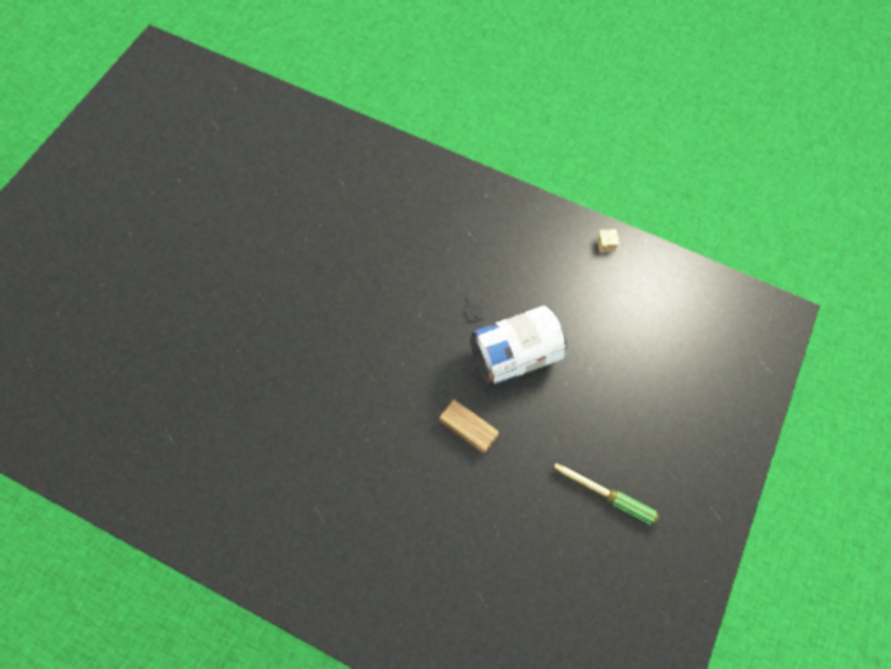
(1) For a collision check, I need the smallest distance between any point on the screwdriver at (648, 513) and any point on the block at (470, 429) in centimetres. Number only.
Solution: 8
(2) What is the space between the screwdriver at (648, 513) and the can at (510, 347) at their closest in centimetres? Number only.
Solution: 12
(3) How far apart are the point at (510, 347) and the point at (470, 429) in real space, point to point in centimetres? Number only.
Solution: 12
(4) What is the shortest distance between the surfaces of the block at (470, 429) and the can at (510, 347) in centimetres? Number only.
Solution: 4
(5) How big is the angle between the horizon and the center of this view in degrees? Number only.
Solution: 67
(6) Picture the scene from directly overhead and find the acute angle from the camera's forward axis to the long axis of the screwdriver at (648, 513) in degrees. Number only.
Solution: 65
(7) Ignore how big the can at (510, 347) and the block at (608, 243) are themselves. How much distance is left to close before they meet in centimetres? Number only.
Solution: 15
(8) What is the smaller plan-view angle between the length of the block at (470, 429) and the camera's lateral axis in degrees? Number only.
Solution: 37
